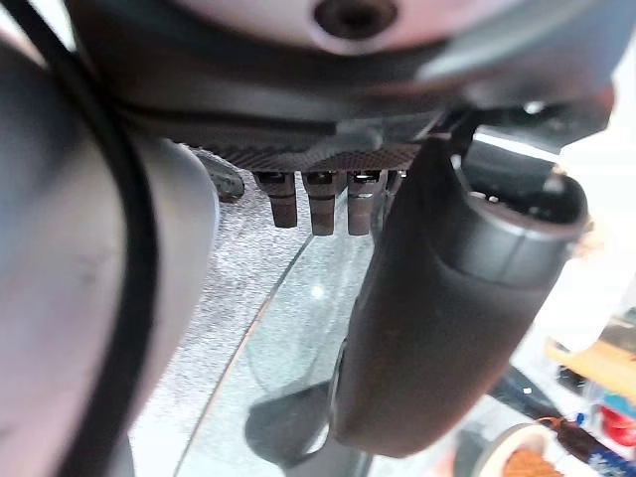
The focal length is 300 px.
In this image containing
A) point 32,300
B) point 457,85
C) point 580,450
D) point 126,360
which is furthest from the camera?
point 580,450

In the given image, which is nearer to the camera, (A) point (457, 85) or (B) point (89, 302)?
(A) point (457, 85)

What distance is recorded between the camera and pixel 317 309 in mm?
733

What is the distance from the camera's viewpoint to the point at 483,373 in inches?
2.63

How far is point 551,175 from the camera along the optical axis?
0.183 feet

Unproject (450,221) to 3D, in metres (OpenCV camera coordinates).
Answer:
(0.020, -0.005, 0.052)

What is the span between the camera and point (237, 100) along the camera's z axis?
0.169ft

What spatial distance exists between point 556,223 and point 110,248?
4.22 inches

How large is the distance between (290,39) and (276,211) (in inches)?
3.95

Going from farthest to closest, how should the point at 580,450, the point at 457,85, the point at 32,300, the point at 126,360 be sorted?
the point at 580,450 > the point at 126,360 > the point at 32,300 > the point at 457,85

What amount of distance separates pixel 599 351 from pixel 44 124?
2.269 ft

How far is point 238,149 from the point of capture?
2.80 inches

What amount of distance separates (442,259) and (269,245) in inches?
24.64

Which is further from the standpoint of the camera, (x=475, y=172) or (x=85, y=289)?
(x=85, y=289)

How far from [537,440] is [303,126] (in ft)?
2.526

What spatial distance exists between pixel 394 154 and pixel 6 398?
0.102 meters

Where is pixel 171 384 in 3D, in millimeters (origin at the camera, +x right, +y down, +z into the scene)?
(-349, 286, 652)

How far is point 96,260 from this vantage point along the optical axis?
83 mm

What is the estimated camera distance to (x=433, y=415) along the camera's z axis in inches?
3.09

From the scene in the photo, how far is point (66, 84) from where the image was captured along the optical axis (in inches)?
2.63

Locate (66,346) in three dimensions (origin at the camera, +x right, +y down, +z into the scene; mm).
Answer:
(-68, 24, 76)

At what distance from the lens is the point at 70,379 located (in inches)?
3.10

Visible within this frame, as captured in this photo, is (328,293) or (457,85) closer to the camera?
(457,85)
